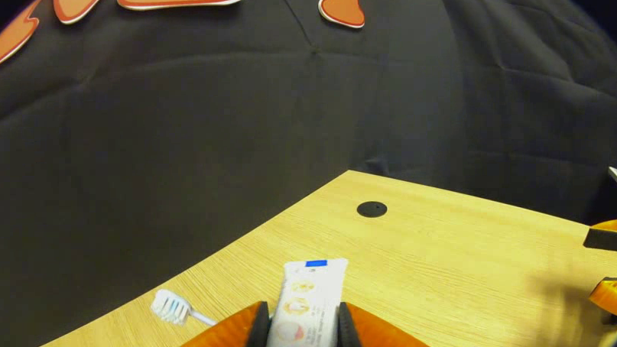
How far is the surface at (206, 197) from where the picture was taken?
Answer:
0.310 m.
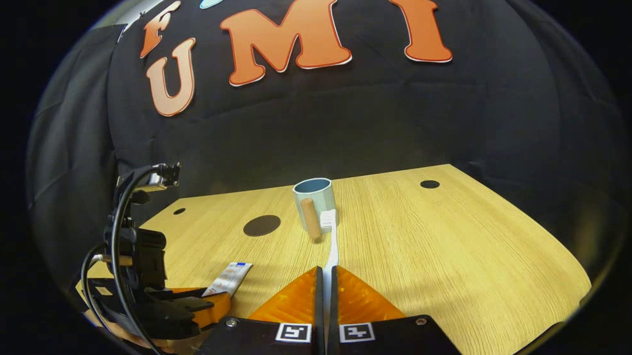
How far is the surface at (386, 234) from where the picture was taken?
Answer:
0.349 m.
